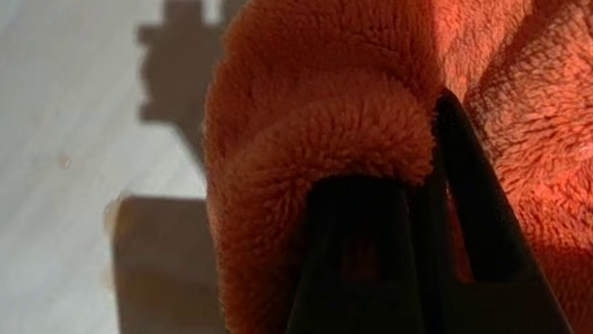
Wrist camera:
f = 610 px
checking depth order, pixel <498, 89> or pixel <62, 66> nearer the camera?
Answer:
pixel <498, 89>
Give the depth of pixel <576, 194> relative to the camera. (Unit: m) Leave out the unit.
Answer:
0.130
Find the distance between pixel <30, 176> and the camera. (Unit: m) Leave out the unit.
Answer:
0.169
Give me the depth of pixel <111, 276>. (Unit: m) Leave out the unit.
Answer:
0.166
